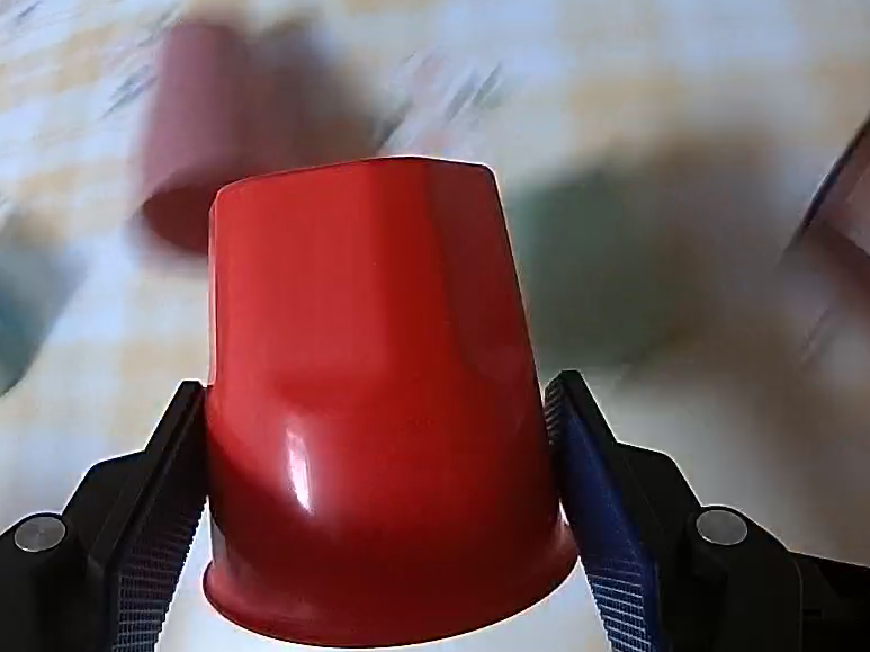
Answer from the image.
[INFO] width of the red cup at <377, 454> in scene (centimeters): 5
